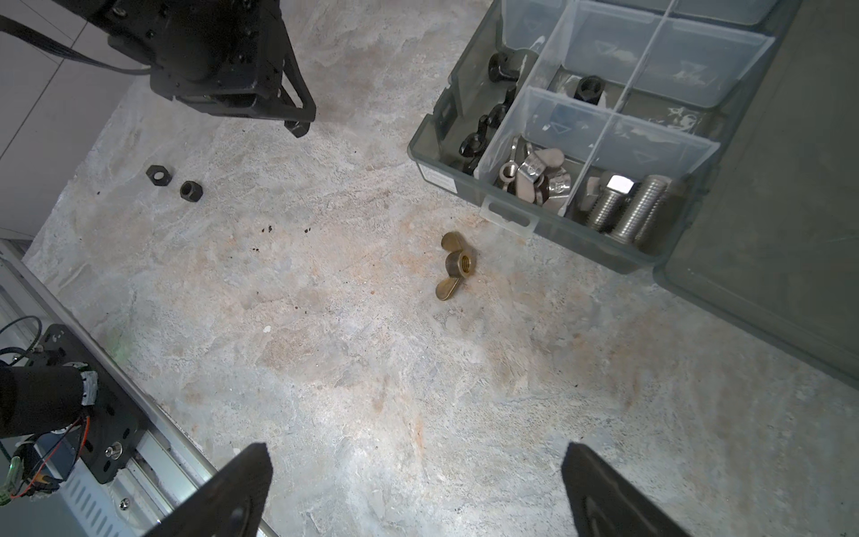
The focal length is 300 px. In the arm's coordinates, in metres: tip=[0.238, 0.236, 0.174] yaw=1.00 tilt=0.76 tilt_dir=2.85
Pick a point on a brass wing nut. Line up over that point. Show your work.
Brass wing nut: pixel (454, 265)
Going straight down, the gripper lands at: (464, 403)
Offset right in the picture: about 0.000 m
Offset up in the picture: about 0.104 m
Picture right, in the arm's axes = (cos(yaw), sin(yaw)) = (cos(1.00), sin(1.00)) = (0.540, 0.841)
Picture up, in the arm's axes = (-sin(yaw), cos(yaw)) = (-0.841, 0.540)
Move = offset right * picture right + offset up * picture up = 0.000 * (0.540, 0.841) + 0.104 * (-0.841, 0.540) = (-0.087, 0.056) m
New position = tip + move = (0.238, 0.236) + (-0.087, 0.056) = (0.151, 0.292) m
Length of the move = sqrt((-0.087)^2 + 0.056^2) = 0.103 m
Lined up before the move (within 0.02 m)? 0.103 >= 0.02, so no
